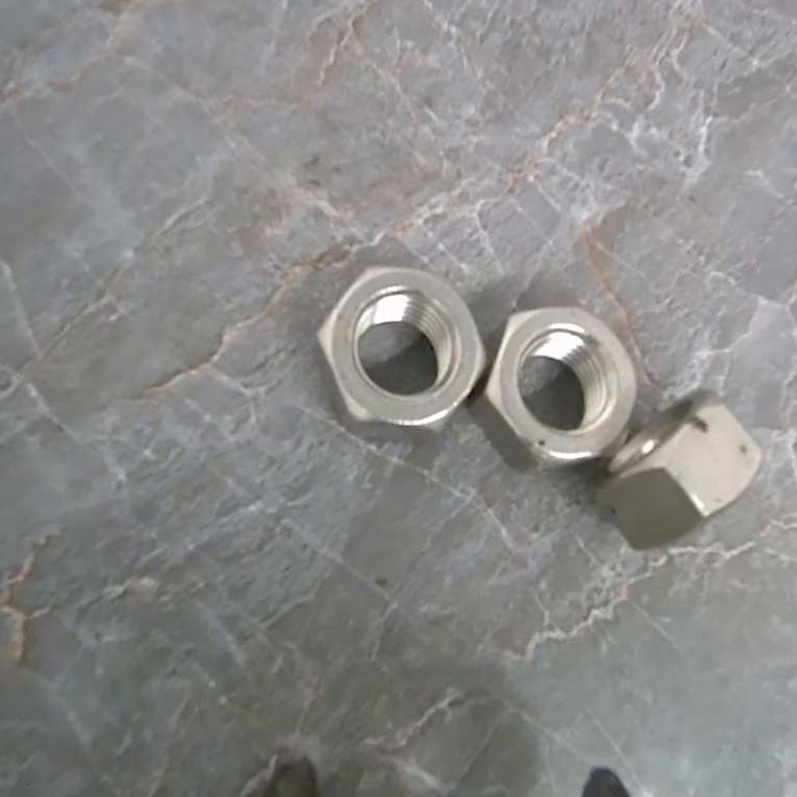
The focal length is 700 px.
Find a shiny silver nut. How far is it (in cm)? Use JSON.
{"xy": [562, 334], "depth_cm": 11.3}
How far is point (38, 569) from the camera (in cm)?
9.8
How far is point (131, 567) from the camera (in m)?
0.100
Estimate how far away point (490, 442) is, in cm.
11.6
